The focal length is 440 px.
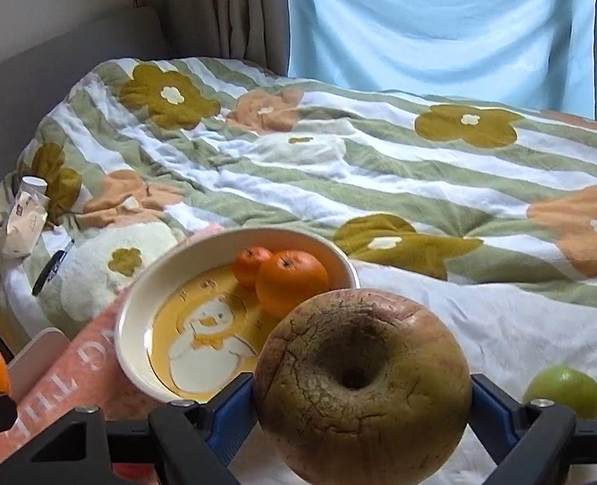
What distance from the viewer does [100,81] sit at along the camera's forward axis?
1.181 metres

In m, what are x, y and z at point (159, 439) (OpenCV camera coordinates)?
(-0.029, 0.039, 0.080)

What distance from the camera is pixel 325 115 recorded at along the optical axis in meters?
1.154

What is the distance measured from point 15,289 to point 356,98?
99.1cm

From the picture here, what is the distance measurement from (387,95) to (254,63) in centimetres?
61.8

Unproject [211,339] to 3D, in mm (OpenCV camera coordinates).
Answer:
(-72, 77, 350)

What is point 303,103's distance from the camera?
48.21 inches

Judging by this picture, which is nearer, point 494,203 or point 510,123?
point 494,203

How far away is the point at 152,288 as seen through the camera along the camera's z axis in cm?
38.4

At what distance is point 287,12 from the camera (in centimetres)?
150.0

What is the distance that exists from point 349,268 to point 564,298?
1.381ft

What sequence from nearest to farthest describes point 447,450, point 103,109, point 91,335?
point 447,450 < point 91,335 < point 103,109

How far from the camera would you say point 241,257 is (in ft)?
1.255

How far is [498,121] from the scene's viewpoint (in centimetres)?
99.8

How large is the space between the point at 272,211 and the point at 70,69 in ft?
3.149

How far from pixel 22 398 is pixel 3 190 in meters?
0.993

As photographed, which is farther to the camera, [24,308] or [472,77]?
[472,77]

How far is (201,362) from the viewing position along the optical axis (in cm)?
33.1

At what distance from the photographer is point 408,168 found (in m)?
0.912

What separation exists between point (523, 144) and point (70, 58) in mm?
1383

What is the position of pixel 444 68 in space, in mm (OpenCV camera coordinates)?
(493, -623, 1412)

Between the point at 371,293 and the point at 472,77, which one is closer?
the point at 371,293

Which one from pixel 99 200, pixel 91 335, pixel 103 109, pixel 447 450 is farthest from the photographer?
pixel 103 109
